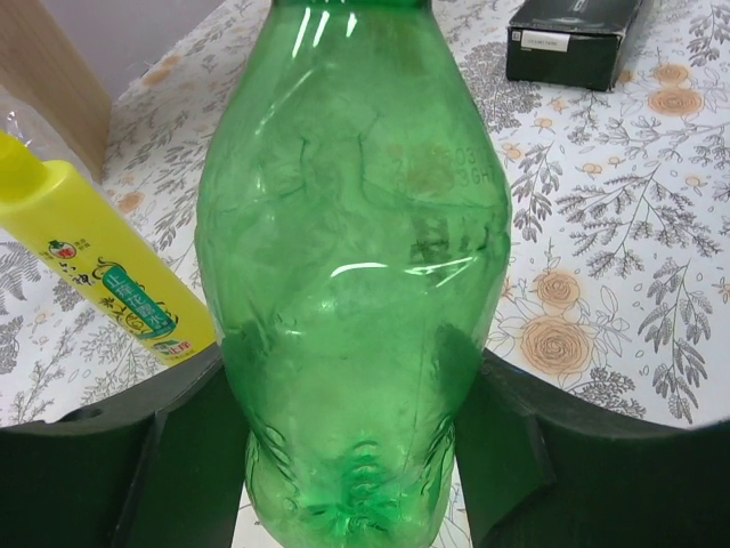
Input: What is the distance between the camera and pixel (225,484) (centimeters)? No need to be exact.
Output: Roughly 11 cm.
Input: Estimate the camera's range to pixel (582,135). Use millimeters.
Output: Roughly 374 mm.
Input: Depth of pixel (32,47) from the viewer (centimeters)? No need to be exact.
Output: Its depth is about 44 cm.
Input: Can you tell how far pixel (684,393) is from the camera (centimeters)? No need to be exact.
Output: I'd estimate 24 cm.
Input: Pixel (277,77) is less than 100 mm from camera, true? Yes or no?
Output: Yes
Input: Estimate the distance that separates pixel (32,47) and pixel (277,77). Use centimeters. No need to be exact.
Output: 53 cm
